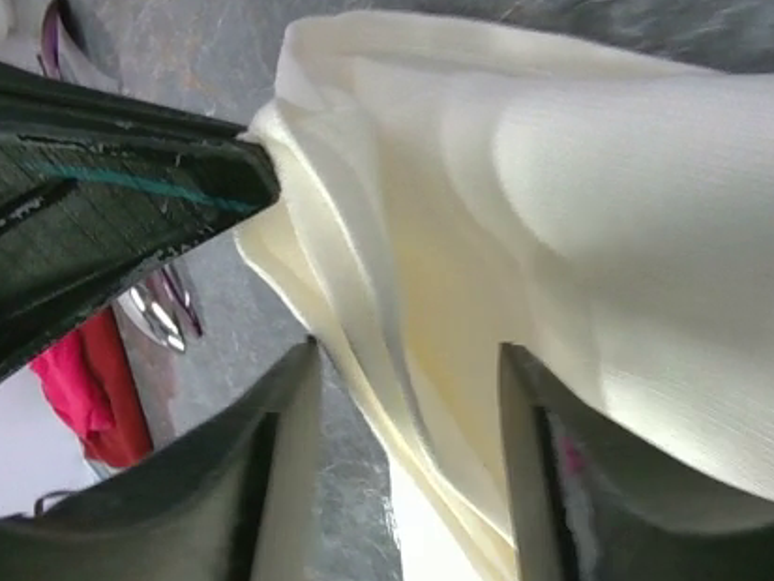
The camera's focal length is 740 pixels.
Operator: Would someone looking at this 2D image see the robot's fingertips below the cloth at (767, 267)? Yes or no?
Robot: yes
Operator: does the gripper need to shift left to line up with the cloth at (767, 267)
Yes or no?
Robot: no
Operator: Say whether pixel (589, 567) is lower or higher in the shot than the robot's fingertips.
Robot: lower
